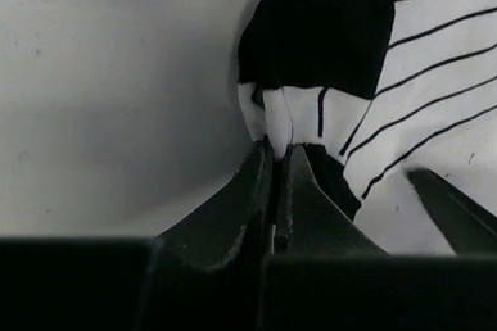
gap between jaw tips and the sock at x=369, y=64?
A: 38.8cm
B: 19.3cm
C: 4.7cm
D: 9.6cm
C: 4.7cm
